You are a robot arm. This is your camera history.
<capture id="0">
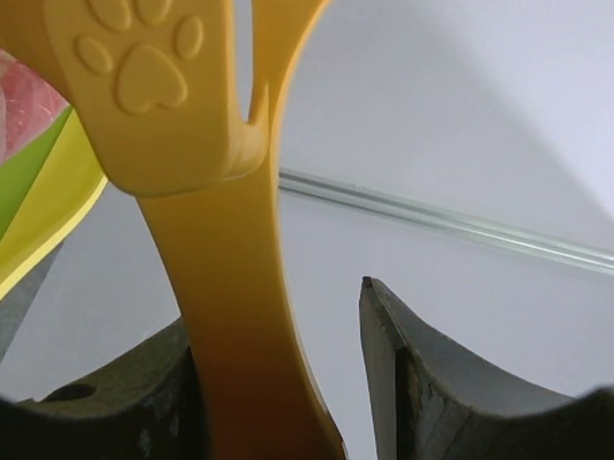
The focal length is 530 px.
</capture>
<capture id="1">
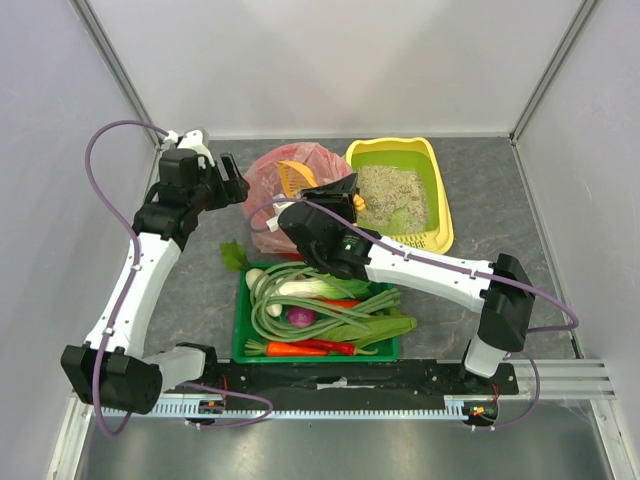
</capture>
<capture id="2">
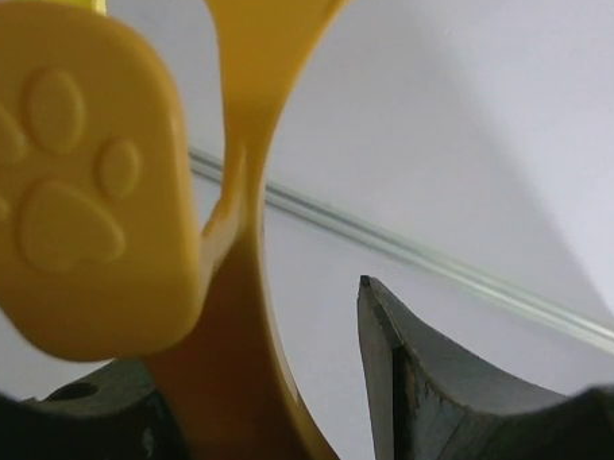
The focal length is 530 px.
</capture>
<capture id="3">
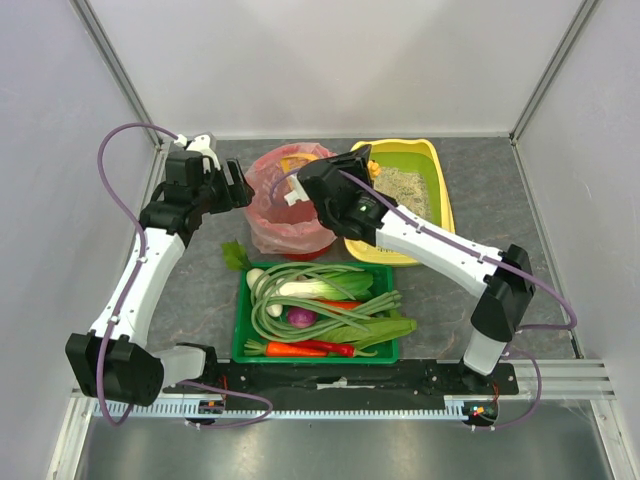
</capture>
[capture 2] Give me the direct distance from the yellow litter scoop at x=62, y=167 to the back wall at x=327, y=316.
70.6 cm
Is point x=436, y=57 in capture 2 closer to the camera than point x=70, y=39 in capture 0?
No
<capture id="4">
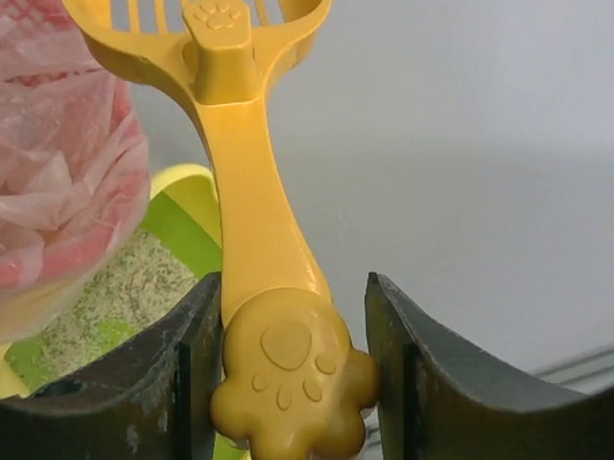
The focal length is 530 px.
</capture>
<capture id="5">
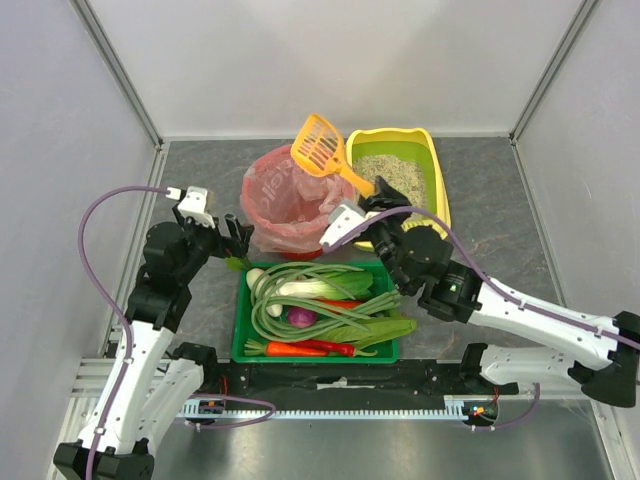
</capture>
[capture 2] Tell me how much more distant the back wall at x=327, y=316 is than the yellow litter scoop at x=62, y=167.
69.3 cm
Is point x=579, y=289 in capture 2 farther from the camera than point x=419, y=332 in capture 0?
Yes
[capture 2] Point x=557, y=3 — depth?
45.8 cm
